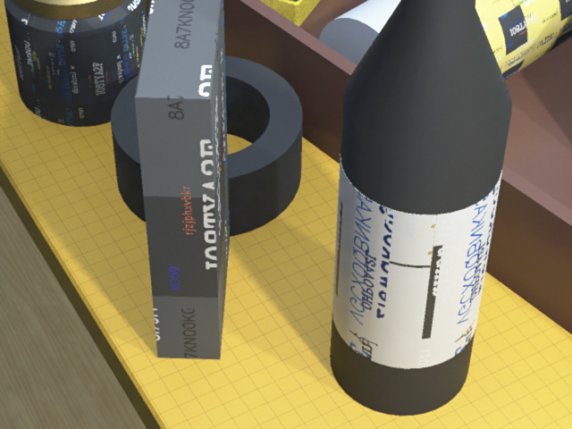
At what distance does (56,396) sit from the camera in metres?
1.70

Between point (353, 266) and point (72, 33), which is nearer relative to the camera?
point (353, 266)

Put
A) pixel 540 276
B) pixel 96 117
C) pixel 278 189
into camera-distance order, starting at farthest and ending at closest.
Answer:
pixel 96 117
pixel 278 189
pixel 540 276

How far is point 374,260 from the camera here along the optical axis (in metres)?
0.65

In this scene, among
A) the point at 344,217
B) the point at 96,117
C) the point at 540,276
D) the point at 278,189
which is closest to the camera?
the point at 344,217

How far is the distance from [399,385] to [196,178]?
156 millimetres

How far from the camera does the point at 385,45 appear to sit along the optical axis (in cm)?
58.7

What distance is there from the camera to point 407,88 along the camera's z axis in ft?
1.91

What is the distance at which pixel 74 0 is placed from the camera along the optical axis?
0.81m

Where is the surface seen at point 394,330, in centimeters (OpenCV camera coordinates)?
(5.4, 5.7, 67.4)

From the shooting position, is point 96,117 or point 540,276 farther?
point 96,117

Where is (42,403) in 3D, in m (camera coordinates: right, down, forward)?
(-0.301, 0.234, 1.688)

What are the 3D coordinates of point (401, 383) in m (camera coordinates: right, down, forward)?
(0.060, 0.087, 0.702)

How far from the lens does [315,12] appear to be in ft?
3.17

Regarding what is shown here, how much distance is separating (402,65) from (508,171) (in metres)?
0.19

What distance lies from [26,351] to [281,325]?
104.1cm

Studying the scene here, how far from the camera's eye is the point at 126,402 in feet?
5.55

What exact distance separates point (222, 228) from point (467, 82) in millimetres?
202

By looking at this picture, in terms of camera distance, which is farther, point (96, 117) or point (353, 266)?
point (96, 117)

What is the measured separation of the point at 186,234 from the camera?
26.67 inches

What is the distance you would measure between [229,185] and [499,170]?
20.6 centimetres

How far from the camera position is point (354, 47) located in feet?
2.73

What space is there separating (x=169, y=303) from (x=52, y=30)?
206 millimetres
